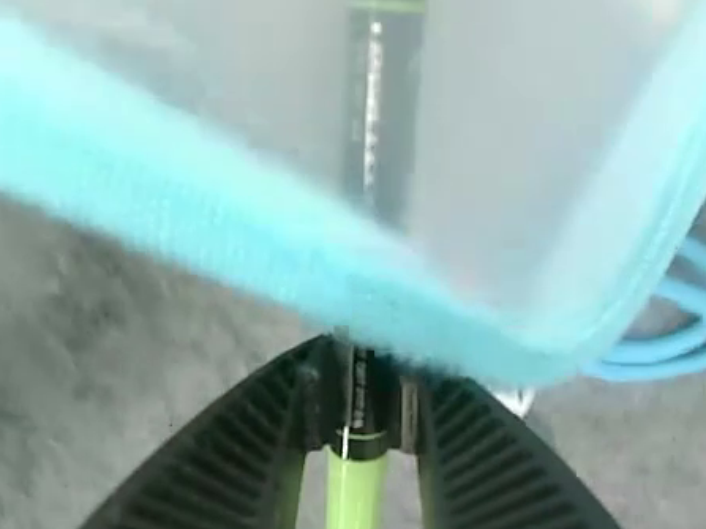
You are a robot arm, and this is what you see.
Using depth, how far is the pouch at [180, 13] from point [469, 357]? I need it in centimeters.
~10.5 centimeters
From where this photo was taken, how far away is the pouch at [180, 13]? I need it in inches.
~6.6 inches
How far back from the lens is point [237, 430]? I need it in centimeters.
~10.7 centimeters
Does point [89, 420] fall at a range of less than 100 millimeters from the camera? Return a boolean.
false
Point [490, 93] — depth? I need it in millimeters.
~172 millimeters
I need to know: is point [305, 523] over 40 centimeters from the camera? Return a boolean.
false
